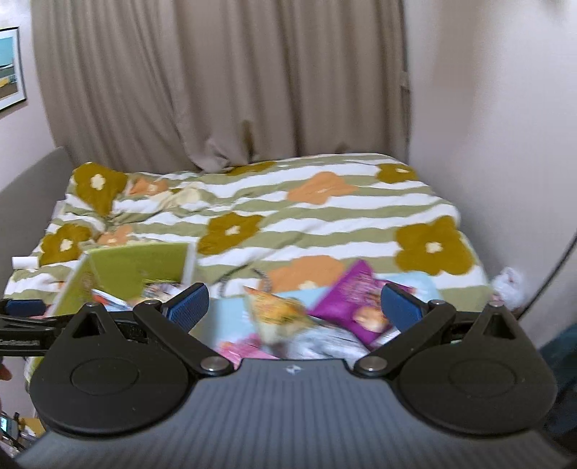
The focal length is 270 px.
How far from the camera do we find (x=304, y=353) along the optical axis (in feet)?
0.98

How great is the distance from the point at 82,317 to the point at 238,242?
81.2 centimetres

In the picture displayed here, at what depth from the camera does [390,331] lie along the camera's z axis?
1.044ft

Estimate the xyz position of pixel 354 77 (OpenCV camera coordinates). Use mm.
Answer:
(321, -751, 1217)

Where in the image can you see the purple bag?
[357, 296]

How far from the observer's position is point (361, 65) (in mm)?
1176

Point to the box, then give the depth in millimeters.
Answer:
[133, 267], 433 millimeters

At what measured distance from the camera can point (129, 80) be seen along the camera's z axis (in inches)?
42.63

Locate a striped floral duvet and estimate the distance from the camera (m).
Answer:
[288,217], 0.937 m

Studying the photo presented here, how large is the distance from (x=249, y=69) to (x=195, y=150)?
1.588 ft

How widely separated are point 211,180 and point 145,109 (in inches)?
22.64

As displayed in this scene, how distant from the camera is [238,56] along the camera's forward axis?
3.501ft

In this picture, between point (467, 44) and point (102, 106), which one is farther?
point (102, 106)

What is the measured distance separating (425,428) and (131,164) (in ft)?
5.62

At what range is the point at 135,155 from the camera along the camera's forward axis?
1364mm

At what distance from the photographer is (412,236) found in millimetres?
798

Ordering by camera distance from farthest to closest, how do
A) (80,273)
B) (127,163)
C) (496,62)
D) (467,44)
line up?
1. (127,163)
2. (467,44)
3. (496,62)
4. (80,273)

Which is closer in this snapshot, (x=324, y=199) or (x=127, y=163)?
(x=324, y=199)

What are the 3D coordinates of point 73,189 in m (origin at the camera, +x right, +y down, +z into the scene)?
(-1.056, -0.165, 0.968)

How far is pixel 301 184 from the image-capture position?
1.12 meters
